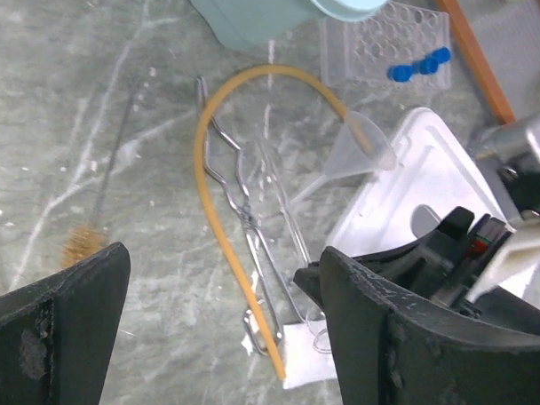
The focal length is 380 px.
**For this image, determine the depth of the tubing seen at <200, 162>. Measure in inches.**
~11.8 inches

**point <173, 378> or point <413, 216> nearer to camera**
point <173, 378>

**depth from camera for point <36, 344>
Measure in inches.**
~3.0 inches

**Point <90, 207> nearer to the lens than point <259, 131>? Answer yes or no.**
yes

